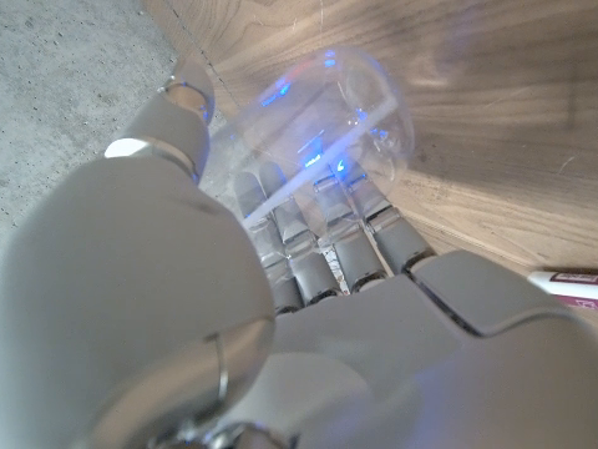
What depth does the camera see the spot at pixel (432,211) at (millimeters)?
234 mm
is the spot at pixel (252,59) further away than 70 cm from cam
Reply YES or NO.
NO
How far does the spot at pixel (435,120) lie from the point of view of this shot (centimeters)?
16.5 cm
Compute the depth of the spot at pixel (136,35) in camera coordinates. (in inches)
25.2 in
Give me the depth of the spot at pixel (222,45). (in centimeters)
39.4 cm
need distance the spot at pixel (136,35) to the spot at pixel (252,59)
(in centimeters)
46.4 cm
